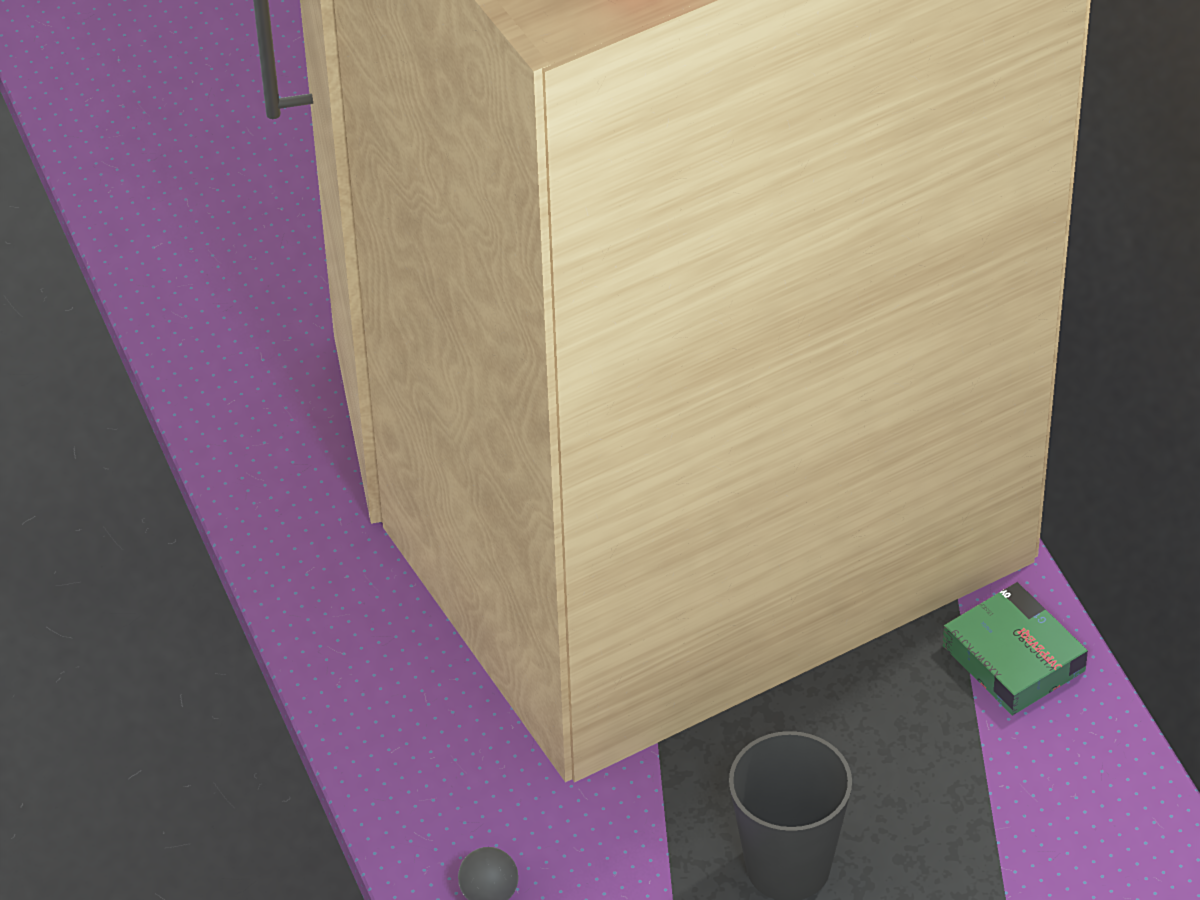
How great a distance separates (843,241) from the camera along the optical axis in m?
2.732

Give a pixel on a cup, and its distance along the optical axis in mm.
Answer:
(789, 811), 2950 mm

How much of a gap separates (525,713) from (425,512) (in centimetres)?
16.6

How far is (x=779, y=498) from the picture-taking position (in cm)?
289.5

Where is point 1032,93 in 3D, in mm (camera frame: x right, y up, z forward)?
(286, 235, 2731)

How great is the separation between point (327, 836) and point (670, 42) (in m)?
1.535

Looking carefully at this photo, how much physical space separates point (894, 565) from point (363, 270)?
448mm

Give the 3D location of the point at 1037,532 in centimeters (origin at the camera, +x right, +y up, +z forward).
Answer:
(32.9, -6.2, 311.0)

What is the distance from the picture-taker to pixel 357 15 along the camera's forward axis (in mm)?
2720

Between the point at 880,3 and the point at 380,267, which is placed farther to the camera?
the point at 380,267

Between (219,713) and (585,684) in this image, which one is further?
(219,713)

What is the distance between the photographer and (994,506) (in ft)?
9.998

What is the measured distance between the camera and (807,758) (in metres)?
2.910

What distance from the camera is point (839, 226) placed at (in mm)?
2719

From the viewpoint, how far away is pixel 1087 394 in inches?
148.05

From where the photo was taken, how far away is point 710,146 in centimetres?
259.3

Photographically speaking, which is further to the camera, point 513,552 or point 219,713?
point 219,713

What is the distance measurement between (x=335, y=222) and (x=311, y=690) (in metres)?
0.350
